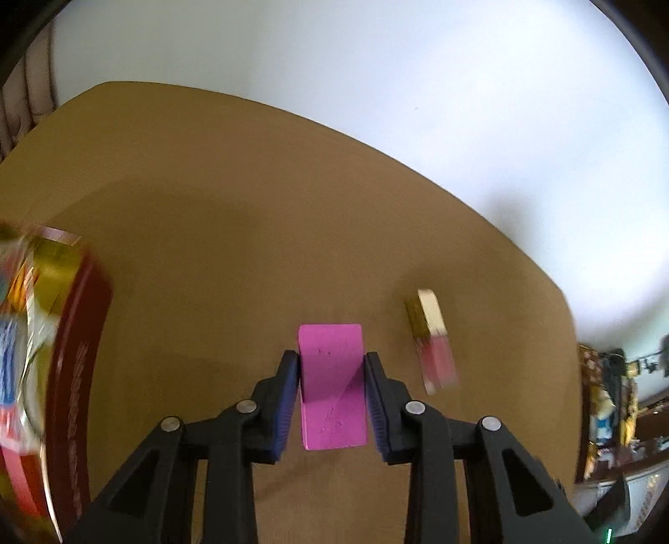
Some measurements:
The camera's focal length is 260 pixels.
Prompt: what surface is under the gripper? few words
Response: a plain brown tabletop

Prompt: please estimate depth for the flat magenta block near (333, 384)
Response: The depth of the flat magenta block near (333, 384) is 11.6 centimeters.

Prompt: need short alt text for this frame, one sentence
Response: A black two-finger gripper holds a pink block above a brown table, with a box of assorted items at the left.

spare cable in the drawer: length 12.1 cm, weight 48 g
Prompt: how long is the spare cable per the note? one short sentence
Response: The spare cable is 12.1 cm long.

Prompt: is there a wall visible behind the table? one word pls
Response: Yes

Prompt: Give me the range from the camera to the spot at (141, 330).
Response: The depth at the spot at (141, 330) is 14.6 centimeters.

